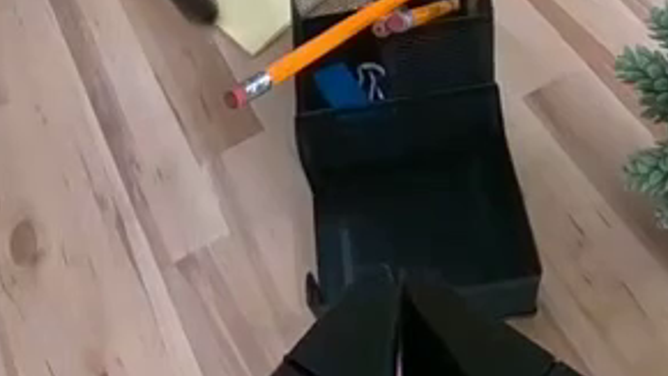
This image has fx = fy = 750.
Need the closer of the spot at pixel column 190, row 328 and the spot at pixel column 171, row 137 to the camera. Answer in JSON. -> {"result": "spot at pixel column 190, row 328"}
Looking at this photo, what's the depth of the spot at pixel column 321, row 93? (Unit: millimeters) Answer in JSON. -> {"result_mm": 414}
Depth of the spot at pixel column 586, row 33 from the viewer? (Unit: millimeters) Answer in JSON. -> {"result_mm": 428}
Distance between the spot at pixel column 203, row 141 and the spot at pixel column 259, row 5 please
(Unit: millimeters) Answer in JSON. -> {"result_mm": 103}
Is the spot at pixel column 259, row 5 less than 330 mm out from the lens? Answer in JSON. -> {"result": false}
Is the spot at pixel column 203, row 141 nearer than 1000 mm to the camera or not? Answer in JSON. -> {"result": true}
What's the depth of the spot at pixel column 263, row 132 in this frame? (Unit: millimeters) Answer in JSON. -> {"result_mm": 433}
